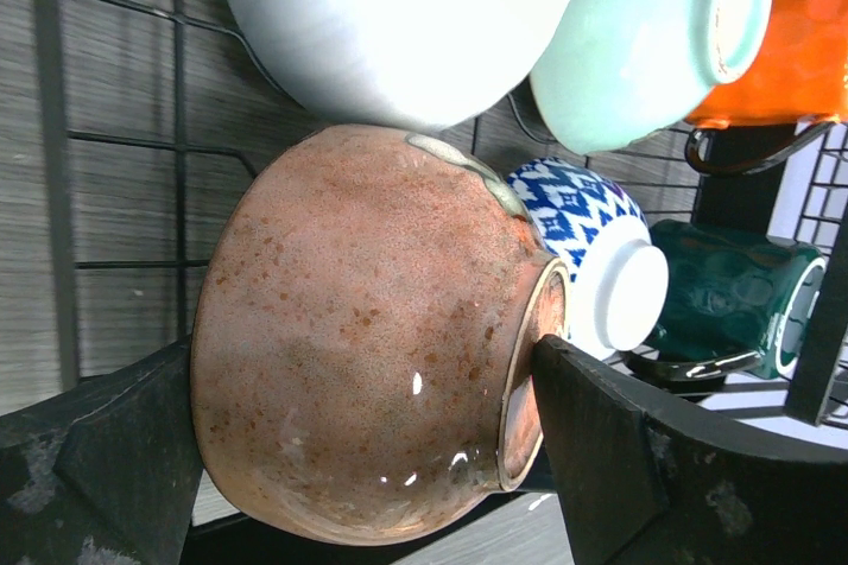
Turning the camera which way, right or left, would fail to move the dish rack at (748, 198) toward the centre of the frame?

left

The dish rack at (748, 198) would end up on which side, right or left, if the picture were turned through 360°?

right

